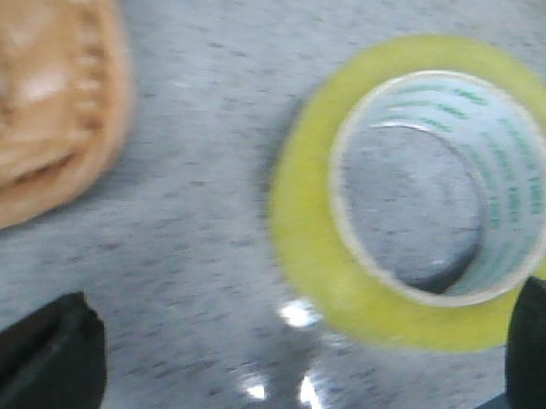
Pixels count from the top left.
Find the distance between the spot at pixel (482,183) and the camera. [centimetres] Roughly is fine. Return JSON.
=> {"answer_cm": 25}
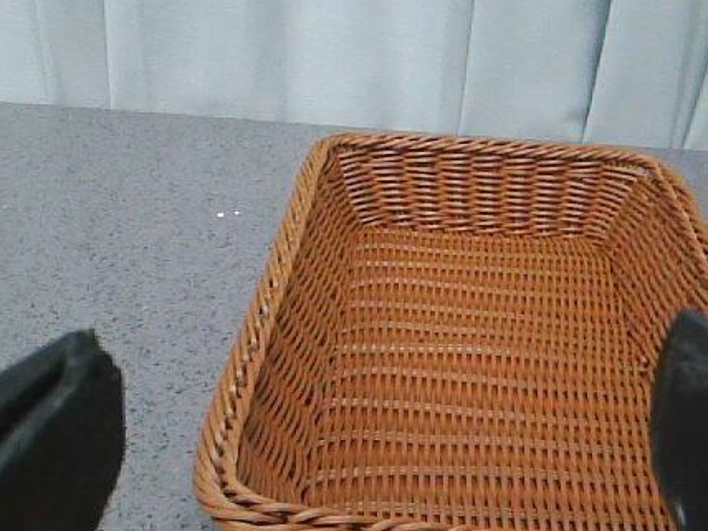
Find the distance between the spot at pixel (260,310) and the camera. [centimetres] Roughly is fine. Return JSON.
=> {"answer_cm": 38}
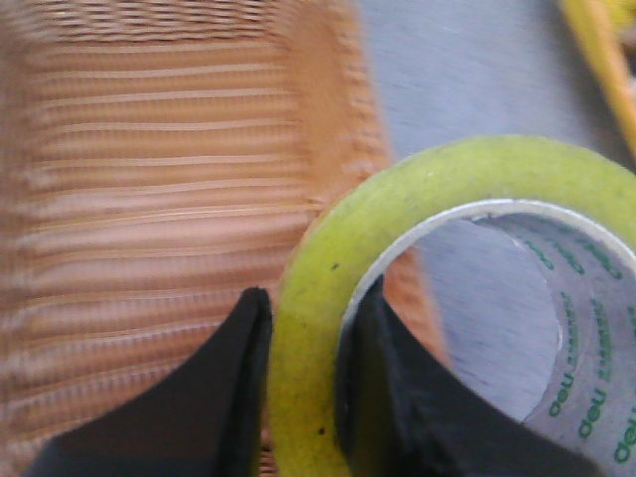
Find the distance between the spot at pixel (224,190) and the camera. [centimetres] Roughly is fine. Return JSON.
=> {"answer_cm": 31}
